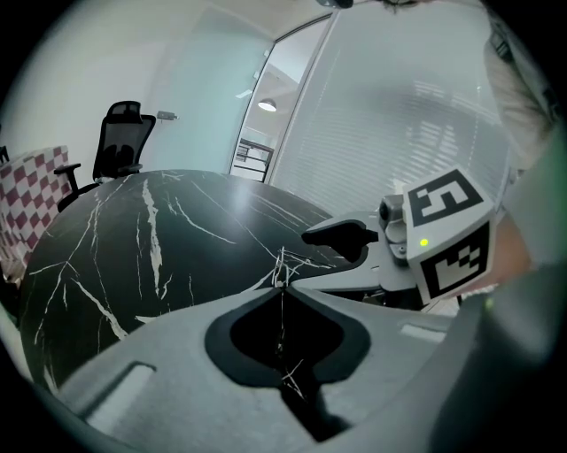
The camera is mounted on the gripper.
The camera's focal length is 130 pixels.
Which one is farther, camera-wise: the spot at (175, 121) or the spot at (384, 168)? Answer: The spot at (175, 121)
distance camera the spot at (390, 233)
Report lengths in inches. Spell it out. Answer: Four inches
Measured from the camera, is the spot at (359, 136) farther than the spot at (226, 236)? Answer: Yes
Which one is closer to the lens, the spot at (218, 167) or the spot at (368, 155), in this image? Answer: The spot at (368, 155)
